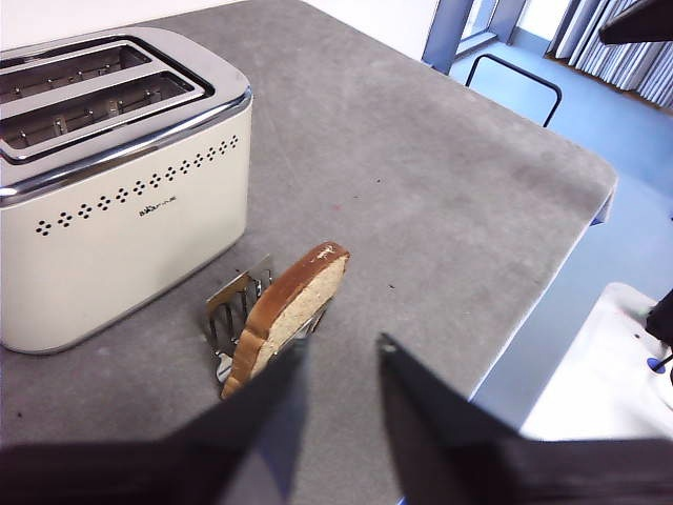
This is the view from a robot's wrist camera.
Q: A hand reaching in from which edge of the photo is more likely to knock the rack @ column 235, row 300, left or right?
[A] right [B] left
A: B
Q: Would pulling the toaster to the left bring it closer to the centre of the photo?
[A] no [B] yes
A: A
